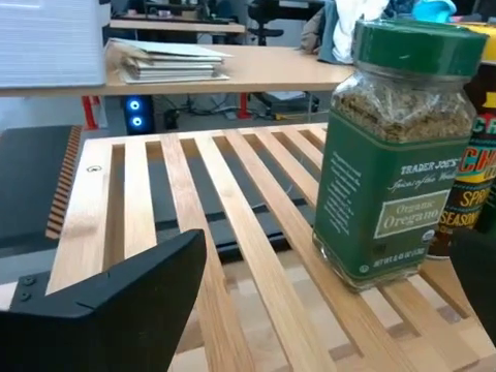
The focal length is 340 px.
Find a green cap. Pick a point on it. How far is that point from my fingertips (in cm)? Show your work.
Where the fingertips would meet: at (321, 247), depth ≈ 11.0 cm
Green cap: at (430, 48), depth ≈ 10.1 cm
Ahead = object depth − fingertip depth = 10.1 − 11.0 = -0.9 cm
Right of the fingertips ≈ 3.2 cm
Down from the fingertips ≈ -6.2 cm
Distance = √(ahead² + right² + down²) = √((-0.9)² + 3.2² + (-6.2)²) = 7.0 cm
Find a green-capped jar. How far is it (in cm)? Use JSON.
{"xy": [403, 113], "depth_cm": 11.2}
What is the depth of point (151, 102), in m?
2.322
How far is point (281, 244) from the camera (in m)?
0.191
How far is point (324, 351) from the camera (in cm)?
12.7
